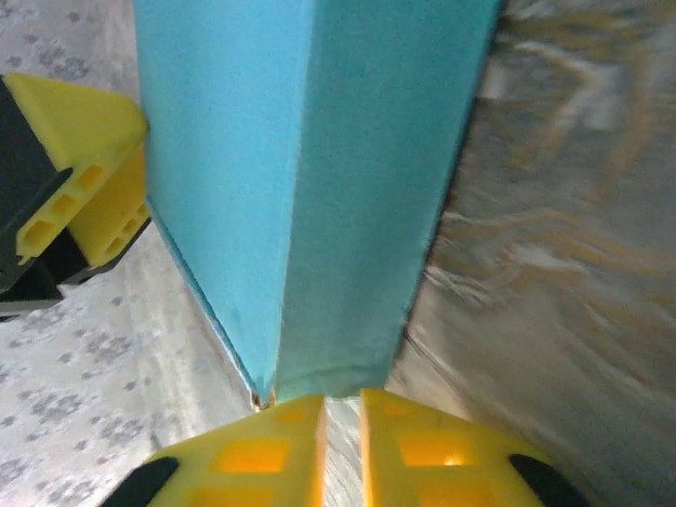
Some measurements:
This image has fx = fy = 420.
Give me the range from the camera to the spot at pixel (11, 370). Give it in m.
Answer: 0.485 m.
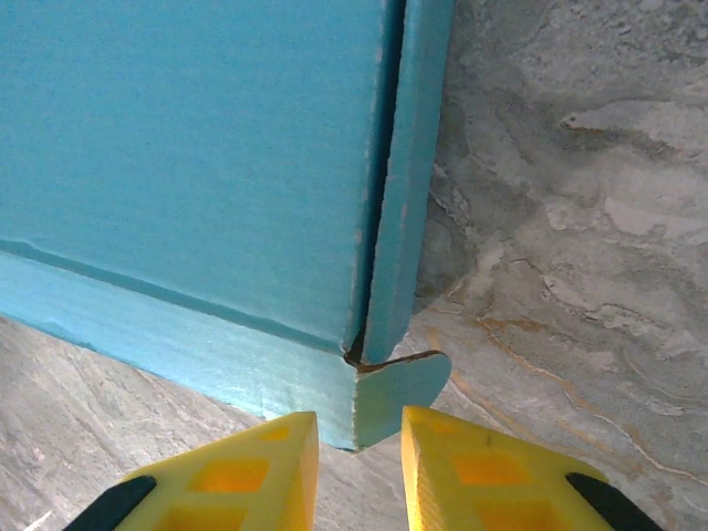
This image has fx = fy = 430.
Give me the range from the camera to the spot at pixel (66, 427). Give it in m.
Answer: 0.209 m.
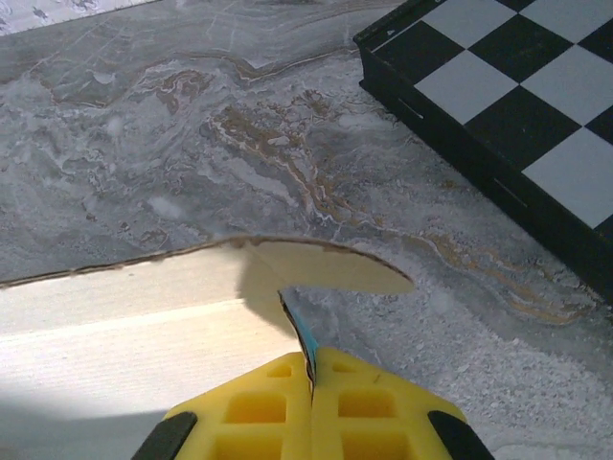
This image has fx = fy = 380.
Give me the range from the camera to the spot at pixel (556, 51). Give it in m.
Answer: 0.205 m.
